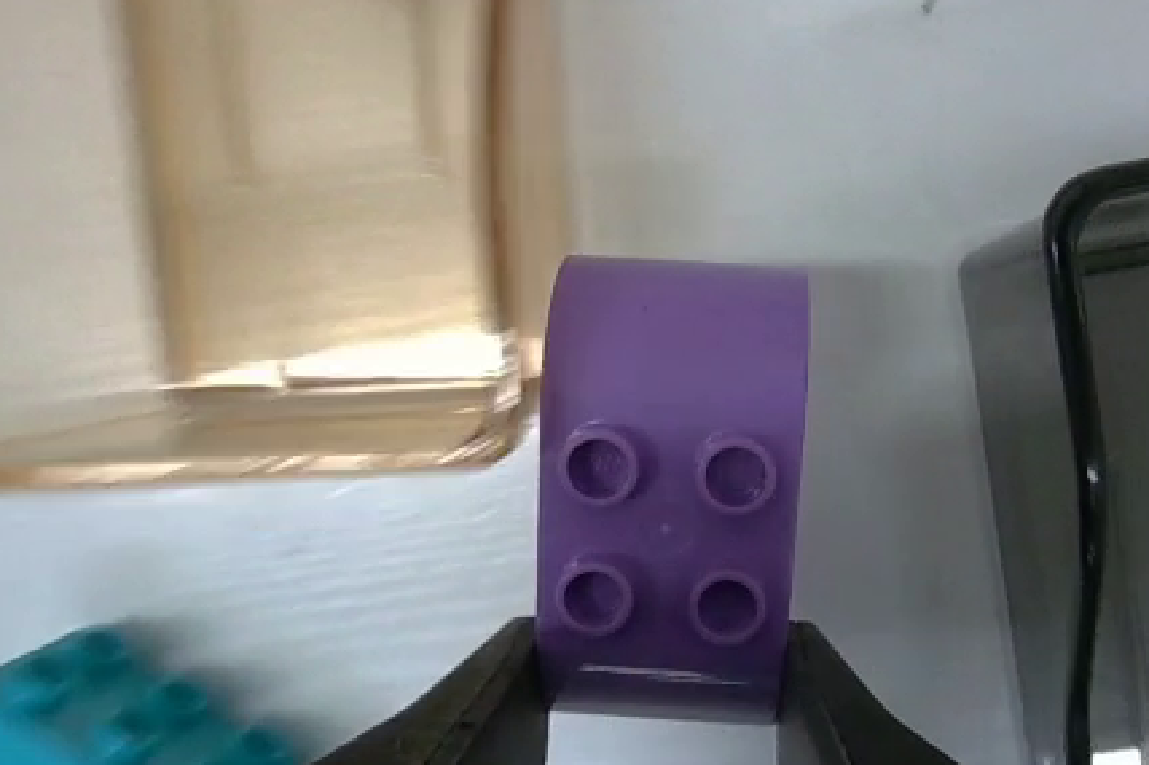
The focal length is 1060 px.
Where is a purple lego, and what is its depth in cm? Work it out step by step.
Location: (675, 385)
Edge pixels: (652, 711), (684, 264)
Size in pixels = sqrt((684 - 652)**2 + (711 - 264)**2) = 448 px
Real size ~ 5.8 cm
Distance = focal length * real size / size in pixels = 1060 * 5.8 / 448 = 13.7 cm
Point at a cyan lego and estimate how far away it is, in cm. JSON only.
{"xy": [79, 750], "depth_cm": 16.1}
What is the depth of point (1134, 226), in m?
0.17
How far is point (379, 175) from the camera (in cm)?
17.3
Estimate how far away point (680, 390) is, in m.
0.13
